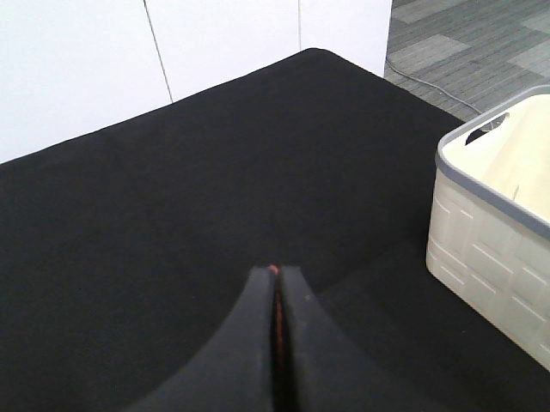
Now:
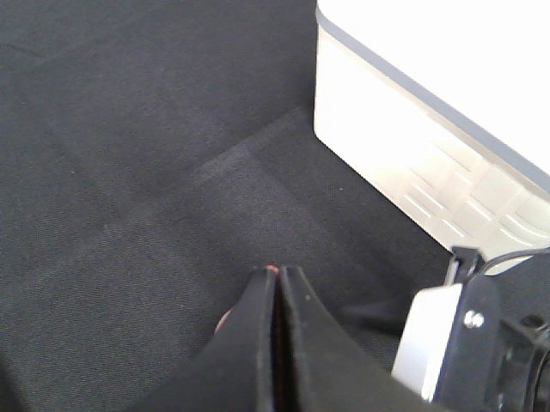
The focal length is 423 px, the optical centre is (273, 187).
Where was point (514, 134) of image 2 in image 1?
out of view
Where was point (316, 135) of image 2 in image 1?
[429, 269]
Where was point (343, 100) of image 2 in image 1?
[463, 240]
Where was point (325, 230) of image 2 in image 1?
[449, 378]
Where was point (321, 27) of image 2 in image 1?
[441, 173]
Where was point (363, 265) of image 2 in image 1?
out of view
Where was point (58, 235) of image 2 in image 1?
[177, 360]
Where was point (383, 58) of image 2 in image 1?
[513, 205]
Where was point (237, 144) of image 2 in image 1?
[347, 276]
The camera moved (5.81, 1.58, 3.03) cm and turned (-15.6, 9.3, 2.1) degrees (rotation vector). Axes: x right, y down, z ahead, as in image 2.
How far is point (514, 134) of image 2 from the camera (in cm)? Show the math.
Same point in image 1: out of view, so can't triangulate
Depth by eye ≈ 36.8 cm
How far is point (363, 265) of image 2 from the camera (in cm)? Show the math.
Same point in image 1: out of view, so can't triangulate
Depth by eye ≈ 51.7 cm
